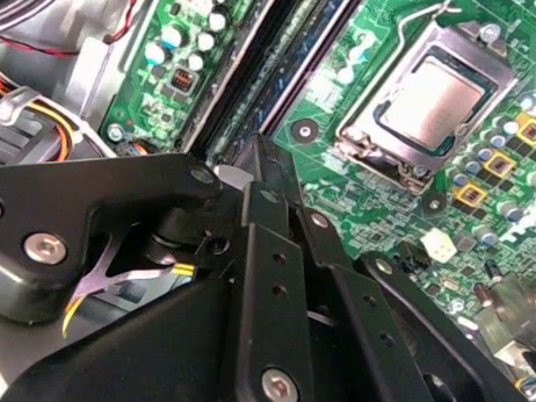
Check whether the processor socket near (x=414, y=114) measures more than 0.09 m from side to side.
no
From this vantage point, how far off is the processor socket near (x=414, y=114)?
0.194 m
